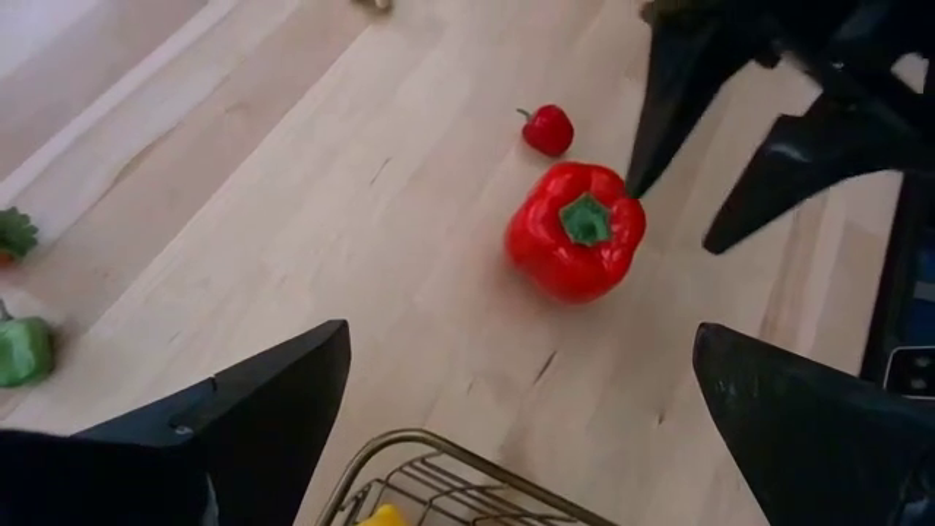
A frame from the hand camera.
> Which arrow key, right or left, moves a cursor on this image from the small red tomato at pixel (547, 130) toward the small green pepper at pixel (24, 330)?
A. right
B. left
B.
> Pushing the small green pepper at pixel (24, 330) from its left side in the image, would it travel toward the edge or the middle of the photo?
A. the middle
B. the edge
A.
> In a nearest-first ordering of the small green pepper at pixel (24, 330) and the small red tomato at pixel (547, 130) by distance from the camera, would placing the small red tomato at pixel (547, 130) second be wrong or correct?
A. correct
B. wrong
A.
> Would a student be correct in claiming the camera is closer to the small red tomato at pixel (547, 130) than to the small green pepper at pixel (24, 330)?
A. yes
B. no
B.
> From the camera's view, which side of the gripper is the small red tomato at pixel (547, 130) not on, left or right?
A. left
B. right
A.
